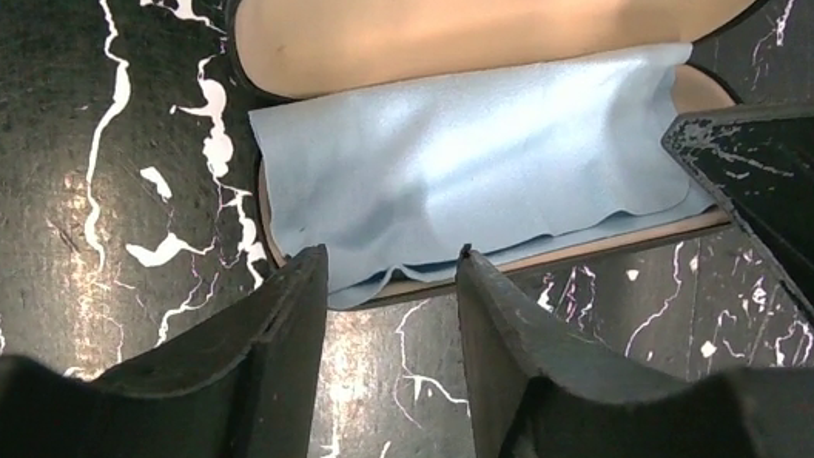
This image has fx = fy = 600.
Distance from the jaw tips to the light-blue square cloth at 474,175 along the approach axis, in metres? 0.030 metres
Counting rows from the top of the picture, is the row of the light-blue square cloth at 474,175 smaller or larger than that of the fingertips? smaller
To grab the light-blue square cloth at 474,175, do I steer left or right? right
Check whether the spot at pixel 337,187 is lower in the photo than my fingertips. no
